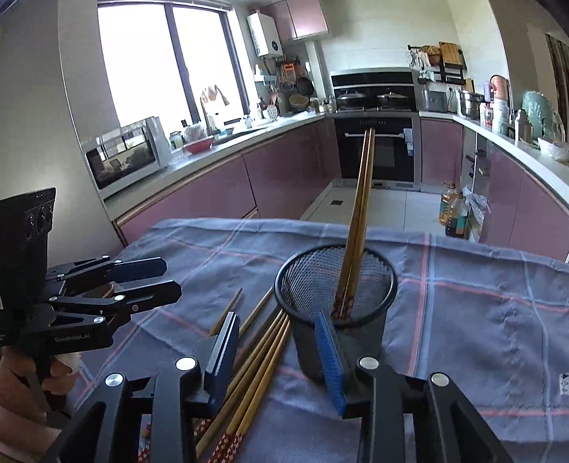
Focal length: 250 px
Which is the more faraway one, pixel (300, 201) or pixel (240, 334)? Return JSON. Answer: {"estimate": "pixel (300, 201)"}
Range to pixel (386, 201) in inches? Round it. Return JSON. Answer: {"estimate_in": 81}
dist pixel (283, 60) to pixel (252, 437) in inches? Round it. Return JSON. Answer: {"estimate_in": 118}
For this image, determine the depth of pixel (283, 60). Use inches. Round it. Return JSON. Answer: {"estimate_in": 90}
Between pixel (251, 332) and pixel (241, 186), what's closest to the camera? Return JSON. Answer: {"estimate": "pixel (251, 332)"}
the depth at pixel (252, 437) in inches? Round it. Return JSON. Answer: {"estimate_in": 6}
